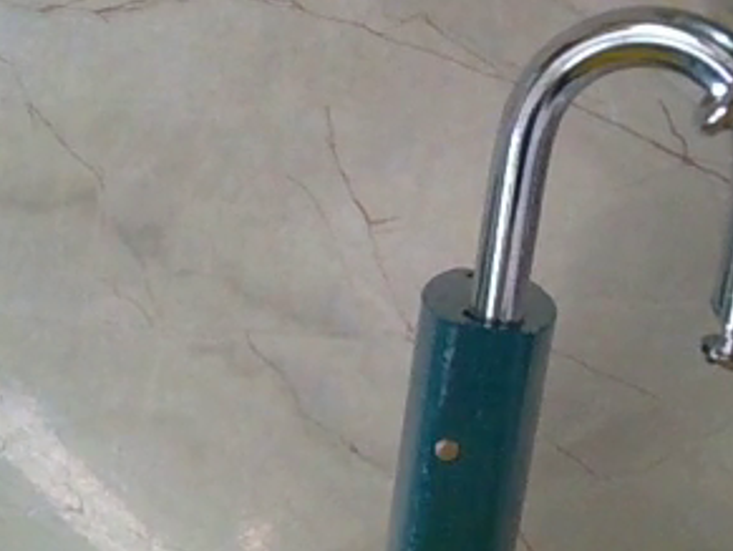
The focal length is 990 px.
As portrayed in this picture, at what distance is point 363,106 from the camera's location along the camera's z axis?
5.04 inches

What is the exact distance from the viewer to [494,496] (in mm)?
72

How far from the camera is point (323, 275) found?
0.128 meters

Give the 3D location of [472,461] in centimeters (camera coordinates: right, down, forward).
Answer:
(0.8, 1.4, 7.2)

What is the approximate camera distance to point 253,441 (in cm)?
12.9

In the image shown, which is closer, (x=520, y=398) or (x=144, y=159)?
(x=520, y=398)

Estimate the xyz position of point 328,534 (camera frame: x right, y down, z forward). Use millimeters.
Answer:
(-5, 33, 126)

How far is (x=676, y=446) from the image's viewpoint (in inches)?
4.58

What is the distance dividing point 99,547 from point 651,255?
81mm

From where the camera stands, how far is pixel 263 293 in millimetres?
130

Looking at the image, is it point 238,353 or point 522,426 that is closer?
point 522,426

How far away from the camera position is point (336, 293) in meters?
0.128

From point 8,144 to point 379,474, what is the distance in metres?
0.069

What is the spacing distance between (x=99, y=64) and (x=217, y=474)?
5.8 centimetres

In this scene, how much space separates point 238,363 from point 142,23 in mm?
48

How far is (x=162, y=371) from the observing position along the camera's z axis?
5.23 inches

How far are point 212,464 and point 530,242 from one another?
0.072 meters

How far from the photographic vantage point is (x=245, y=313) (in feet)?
0.428

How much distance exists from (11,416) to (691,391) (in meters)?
0.090

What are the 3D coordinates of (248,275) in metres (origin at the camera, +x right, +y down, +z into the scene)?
(-0.015, 0.000, 0.131)
